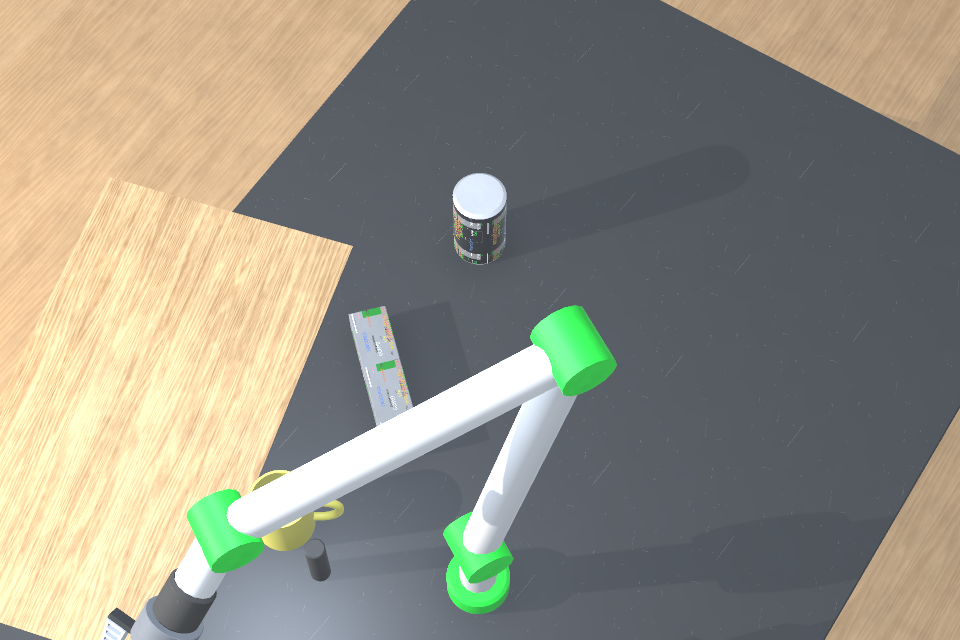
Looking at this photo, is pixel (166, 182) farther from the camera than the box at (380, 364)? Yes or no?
yes

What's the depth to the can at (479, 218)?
~206 centimetres

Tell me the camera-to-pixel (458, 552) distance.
~184 centimetres

